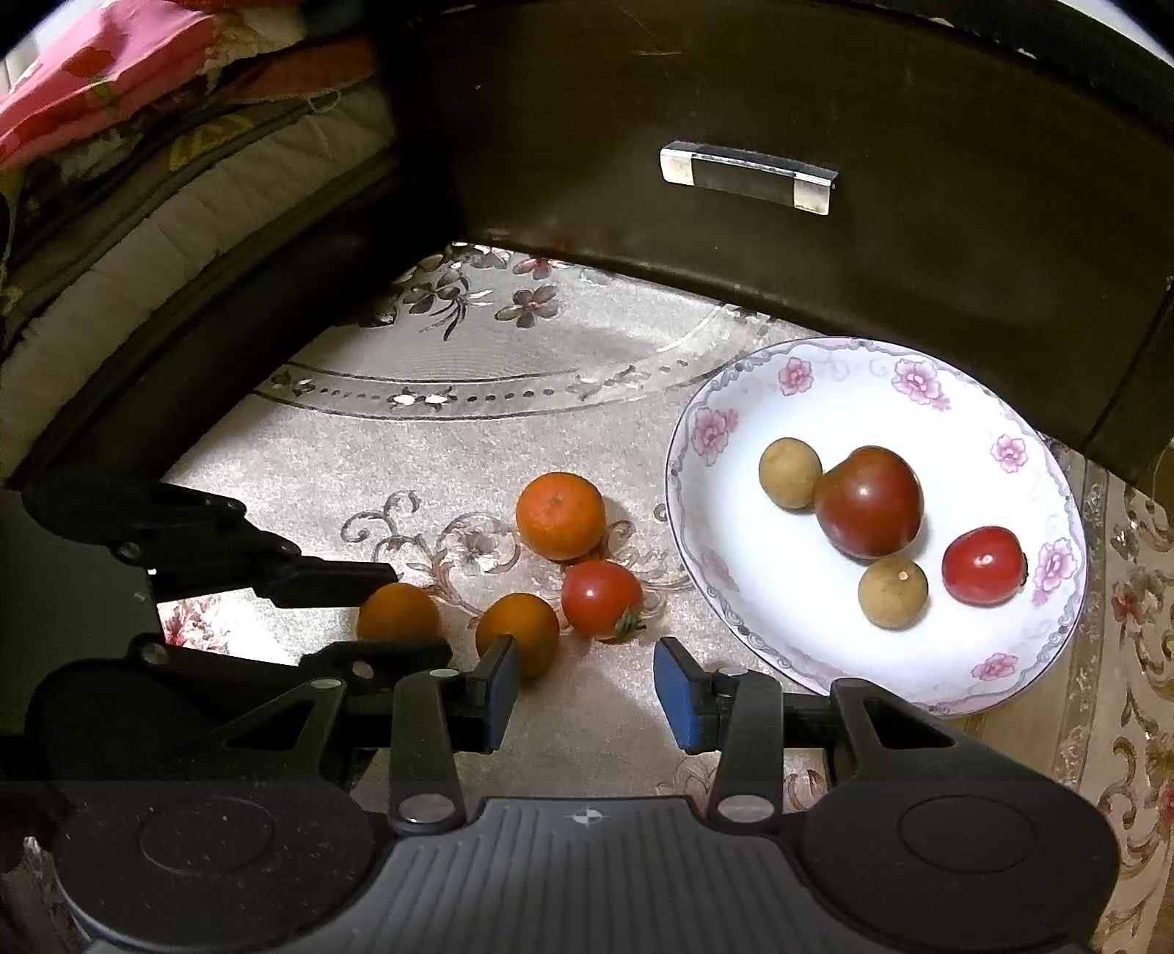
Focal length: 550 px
Operator: Which side is the red tomato at [984, 564] on compared to the small orange fruit at [560, 514] in the image, right or left?
a. right b. left
Robot: a
Operator: Would the gripper, opening to 57 millimetres, be too small for the small orange fruit at [560, 514]?
a. No b. Yes
Robot: a
Operator: Looking at this image, is the small orange fruit at [560, 514] placed to the right or the left of the white flowered plate at [768, 571]?
a. left b. right
Robot: a
